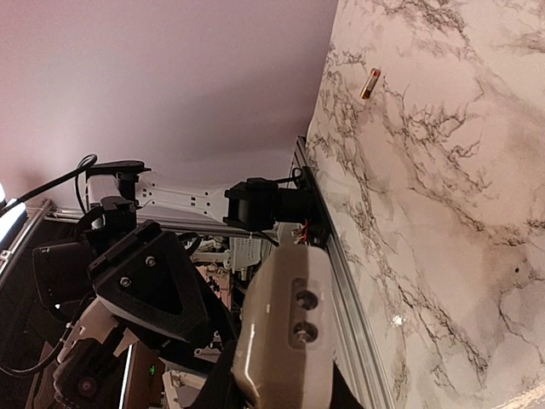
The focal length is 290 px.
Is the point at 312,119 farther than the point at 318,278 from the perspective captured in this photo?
Yes

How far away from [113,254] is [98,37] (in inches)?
21.39

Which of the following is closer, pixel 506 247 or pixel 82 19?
pixel 506 247

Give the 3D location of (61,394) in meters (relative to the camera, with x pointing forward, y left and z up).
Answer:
(0.129, 0.132, -0.124)

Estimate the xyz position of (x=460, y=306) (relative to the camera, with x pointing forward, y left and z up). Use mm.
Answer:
(170, -140, -75)

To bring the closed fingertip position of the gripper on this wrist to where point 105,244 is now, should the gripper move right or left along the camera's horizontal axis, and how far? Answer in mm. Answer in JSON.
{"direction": "left", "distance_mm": 169}

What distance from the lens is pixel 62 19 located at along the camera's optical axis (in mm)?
436

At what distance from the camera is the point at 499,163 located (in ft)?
0.483

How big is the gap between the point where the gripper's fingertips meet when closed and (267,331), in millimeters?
45

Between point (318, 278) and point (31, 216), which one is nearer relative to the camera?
point (318, 278)

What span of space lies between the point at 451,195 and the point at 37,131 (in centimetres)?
85.4

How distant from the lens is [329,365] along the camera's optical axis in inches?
2.03

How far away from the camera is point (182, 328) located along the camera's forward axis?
0.131m

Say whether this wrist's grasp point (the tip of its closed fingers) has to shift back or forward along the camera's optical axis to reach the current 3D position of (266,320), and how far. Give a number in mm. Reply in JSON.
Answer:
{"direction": "back", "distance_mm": 35}

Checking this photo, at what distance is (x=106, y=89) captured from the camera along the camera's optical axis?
21.74 inches

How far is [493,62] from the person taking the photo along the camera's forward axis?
0.144 meters

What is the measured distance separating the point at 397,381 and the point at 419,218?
0.155 metres

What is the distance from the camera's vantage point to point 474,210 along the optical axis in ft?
0.554

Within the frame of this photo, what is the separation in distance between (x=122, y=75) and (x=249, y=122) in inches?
11.99

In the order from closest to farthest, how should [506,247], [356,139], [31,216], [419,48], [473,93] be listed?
[506,247] → [473,93] → [419,48] → [356,139] → [31,216]

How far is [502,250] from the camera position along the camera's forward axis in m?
0.140

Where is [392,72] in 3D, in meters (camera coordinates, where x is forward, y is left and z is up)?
(0.284, -0.140, 0.143)

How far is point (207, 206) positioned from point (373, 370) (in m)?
0.357

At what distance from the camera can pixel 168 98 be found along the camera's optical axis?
0.584 m

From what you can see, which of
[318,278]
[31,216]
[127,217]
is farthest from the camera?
[31,216]

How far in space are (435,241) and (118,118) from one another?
0.656 meters

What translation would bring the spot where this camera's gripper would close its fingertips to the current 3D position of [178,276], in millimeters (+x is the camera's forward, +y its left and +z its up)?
(64, 52, 9)
